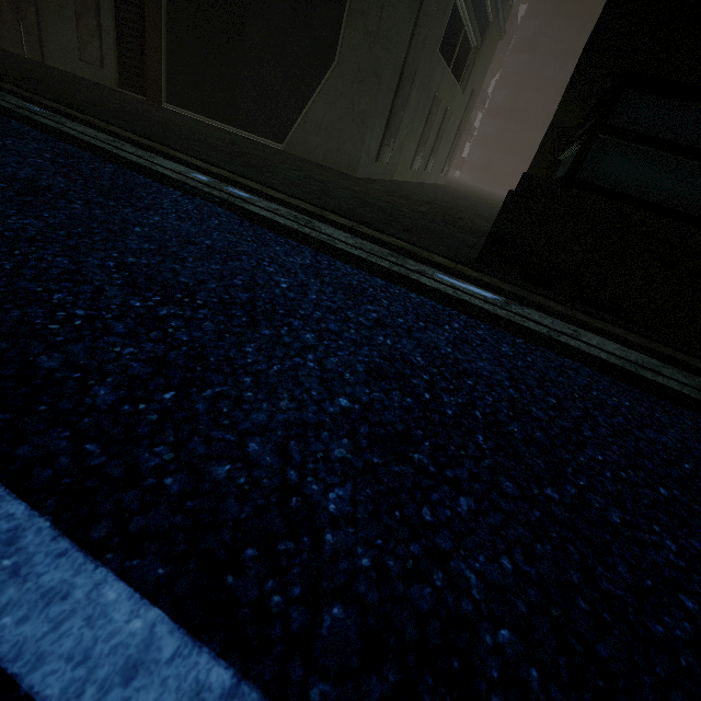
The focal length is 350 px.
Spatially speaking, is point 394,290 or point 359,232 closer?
point 394,290

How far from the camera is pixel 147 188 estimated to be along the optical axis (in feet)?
10.1

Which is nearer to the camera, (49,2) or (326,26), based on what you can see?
(326,26)

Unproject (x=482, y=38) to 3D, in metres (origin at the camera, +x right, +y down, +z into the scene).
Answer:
(5.04, -11.89, 13.38)

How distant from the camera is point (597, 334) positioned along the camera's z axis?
10.8 feet

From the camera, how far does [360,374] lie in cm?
160

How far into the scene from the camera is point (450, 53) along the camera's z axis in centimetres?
1127

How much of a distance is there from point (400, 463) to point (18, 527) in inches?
39.3

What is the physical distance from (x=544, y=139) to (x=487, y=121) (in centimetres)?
4339

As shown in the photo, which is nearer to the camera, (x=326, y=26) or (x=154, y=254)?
(x=154, y=254)

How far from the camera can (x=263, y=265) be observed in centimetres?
235

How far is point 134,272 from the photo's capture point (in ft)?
5.90

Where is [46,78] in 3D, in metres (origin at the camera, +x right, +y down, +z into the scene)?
(-6.65, -5.96, 7.67)

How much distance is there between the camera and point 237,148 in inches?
266

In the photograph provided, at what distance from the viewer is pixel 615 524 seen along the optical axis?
4.12 feet

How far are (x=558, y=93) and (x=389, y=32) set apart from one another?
40656 mm

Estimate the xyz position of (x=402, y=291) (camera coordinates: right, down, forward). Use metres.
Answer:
(0.40, -0.45, 2.69)

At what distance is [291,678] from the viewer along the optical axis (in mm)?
673

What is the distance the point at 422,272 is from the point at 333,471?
2.58 m

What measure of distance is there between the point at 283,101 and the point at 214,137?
256cm

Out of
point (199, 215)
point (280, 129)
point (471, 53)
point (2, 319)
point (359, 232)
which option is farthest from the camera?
point (471, 53)

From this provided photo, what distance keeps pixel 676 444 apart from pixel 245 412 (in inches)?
88.0

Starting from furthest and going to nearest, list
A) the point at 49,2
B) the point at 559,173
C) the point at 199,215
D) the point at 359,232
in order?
the point at 49,2 → the point at 559,173 → the point at 359,232 → the point at 199,215
